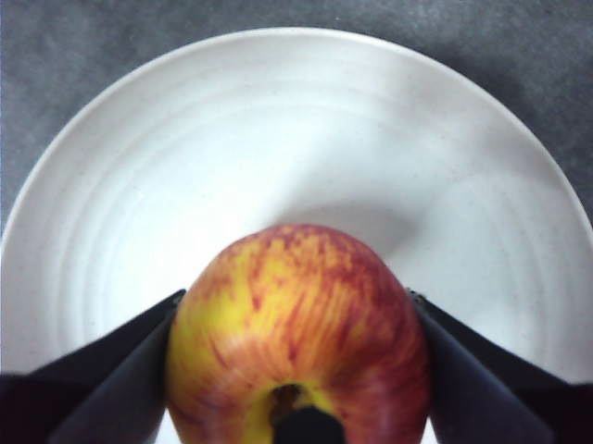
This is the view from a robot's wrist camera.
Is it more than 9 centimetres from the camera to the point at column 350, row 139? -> yes
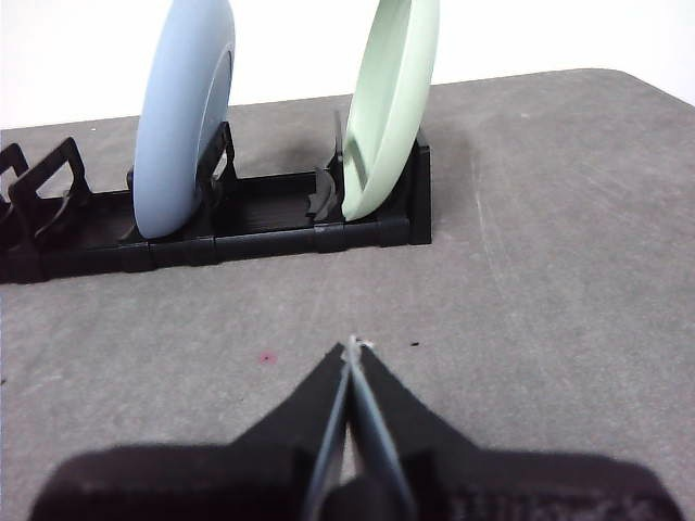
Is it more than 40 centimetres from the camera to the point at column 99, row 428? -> no
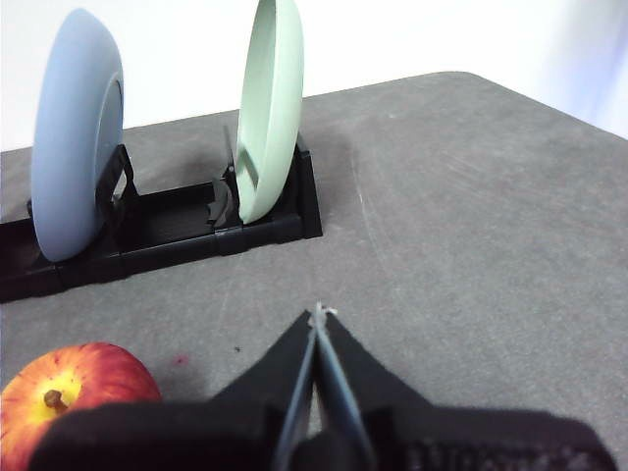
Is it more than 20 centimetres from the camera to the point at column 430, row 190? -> yes
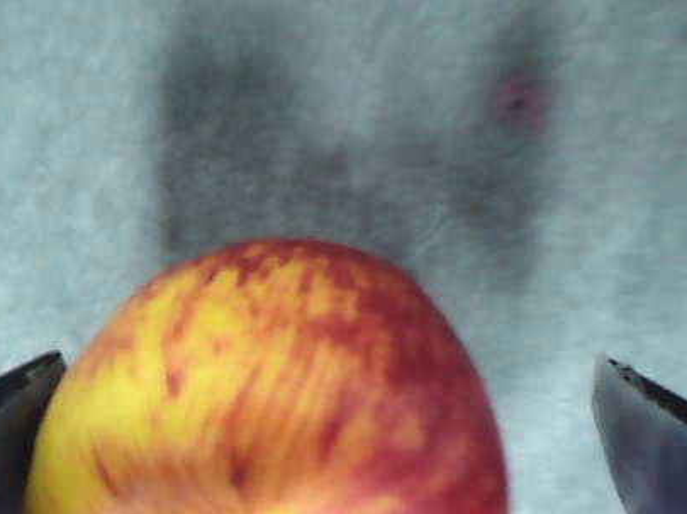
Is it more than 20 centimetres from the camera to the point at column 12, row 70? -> no
